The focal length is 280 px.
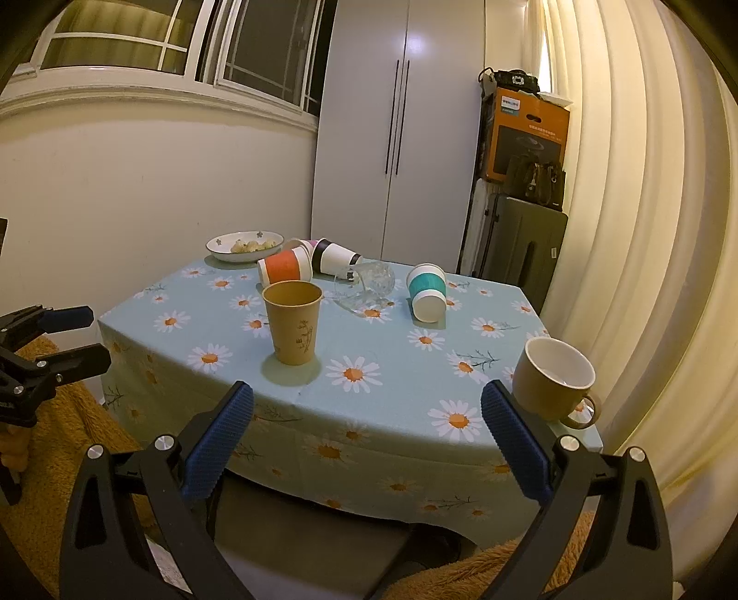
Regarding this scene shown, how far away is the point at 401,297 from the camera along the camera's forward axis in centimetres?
53.0

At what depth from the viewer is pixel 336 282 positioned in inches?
22.22

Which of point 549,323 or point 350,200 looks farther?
point 350,200

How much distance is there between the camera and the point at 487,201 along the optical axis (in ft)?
4.461

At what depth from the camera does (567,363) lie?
286mm

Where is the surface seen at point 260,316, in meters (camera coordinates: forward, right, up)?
(0.422, -0.165, -0.015)

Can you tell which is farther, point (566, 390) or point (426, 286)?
point (426, 286)

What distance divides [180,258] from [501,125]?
156.0 centimetres

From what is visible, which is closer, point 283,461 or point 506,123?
point 283,461

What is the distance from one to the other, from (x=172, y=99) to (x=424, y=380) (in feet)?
3.280

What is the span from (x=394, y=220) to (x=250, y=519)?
5.544ft

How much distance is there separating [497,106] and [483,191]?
1.657ft

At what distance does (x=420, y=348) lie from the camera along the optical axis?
1.274 feet

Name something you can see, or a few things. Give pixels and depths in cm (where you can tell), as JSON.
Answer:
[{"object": "tan mug", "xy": [551, 380], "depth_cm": 23.3}, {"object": "clear glass", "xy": [369, 284]}]

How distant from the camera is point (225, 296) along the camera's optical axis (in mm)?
467

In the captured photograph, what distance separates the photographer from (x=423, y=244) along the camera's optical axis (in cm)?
175.9

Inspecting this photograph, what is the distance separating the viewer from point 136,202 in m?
0.577

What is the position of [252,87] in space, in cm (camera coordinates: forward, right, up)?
(92.6, -51.7, 99.8)
